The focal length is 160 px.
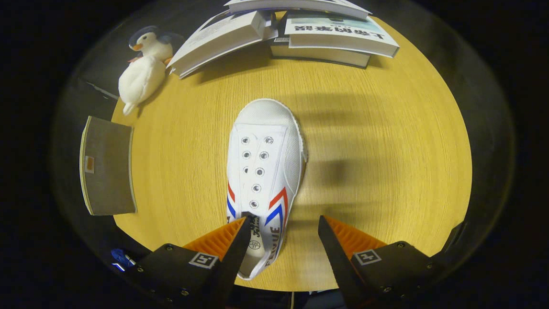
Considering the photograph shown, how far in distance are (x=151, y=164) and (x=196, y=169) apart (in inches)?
5.90

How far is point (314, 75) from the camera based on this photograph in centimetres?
20.6

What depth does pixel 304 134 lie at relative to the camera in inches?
7.89

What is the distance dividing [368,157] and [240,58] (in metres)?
0.293

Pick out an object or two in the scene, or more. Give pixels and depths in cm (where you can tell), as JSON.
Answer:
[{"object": "round wooden table", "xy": [384, 171], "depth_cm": 17.0}, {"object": "white shoe", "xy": [264, 166], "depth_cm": 15.5}, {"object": "plush duck", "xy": [142, 73]}]

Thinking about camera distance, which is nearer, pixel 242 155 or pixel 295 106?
pixel 242 155

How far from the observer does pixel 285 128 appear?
0.526 feet

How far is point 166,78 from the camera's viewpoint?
30.0 cm

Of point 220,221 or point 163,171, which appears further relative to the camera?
point 163,171

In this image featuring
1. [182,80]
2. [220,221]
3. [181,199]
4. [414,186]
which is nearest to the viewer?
[414,186]

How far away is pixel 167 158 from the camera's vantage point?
0.846ft

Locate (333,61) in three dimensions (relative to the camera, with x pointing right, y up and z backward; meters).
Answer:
(0.094, 0.177, -0.200)

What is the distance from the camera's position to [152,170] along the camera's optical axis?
0.270 metres

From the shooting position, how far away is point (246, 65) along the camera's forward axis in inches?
9.33

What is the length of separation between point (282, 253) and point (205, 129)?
0.831ft

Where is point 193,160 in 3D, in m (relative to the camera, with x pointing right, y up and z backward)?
(-0.136, -0.010, -0.239)

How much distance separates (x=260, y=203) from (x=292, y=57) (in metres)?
0.256

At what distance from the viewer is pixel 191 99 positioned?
0.257 m
